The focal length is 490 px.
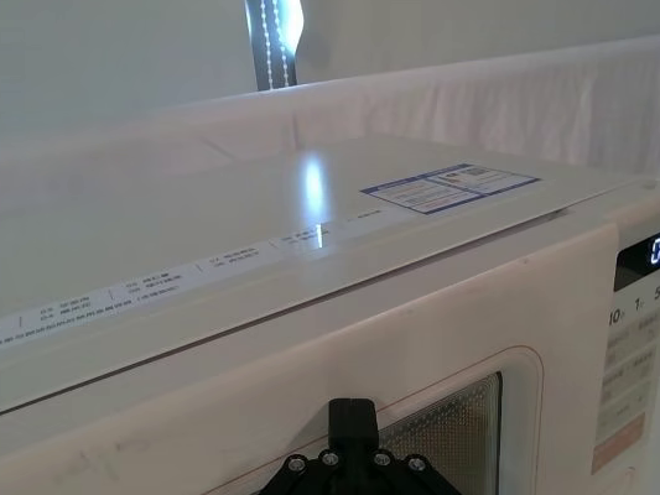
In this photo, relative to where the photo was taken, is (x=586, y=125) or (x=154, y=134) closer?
(x=154, y=134)

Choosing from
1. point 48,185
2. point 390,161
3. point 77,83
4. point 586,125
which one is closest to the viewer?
point 390,161

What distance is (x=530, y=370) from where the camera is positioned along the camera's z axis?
22.9 centimetres

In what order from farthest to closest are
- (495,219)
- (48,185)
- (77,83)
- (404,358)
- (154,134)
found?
(77,83) > (154,134) > (48,185) > (495,219) > (404,358)

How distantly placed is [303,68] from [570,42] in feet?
2.316

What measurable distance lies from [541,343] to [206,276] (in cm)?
15.6

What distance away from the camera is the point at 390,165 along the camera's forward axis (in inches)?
14.54

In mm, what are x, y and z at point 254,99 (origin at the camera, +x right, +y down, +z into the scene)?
(-78, -154, 505)

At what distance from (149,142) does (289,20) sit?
386mm

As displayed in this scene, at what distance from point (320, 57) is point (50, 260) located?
64.0cm

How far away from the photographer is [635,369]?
0.970 ft

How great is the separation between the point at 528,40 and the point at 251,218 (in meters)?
0.988

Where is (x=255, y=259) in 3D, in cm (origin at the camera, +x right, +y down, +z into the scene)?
(-3.4, 0.5, 22.7)

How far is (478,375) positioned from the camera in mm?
210

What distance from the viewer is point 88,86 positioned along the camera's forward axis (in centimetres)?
62.7

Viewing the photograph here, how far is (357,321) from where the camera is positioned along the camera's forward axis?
177mm

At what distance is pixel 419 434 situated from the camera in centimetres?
20.2

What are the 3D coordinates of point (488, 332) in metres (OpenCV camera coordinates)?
(0.066, 0.035, 0.205)

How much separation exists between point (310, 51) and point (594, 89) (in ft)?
1.474

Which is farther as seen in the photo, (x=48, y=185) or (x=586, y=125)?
(x=586, y=125)

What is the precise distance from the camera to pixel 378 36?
0.841 m

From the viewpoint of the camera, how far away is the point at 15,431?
150 mm

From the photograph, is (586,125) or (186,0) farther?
(586,125)
